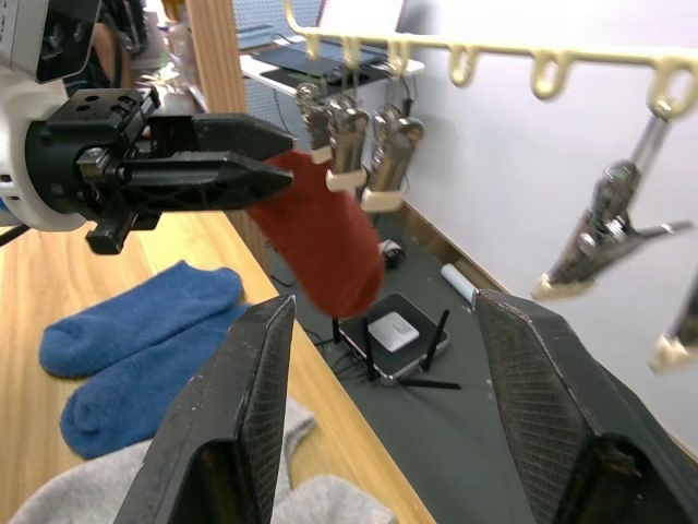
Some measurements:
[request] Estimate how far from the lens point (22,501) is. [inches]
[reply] 10.8in
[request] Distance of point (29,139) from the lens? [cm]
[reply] 17.9cm
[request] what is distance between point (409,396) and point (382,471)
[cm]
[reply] 78.2cm
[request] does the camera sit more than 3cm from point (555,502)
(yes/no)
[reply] yes
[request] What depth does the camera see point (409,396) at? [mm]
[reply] 1042mm
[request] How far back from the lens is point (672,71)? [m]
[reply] 0.102m
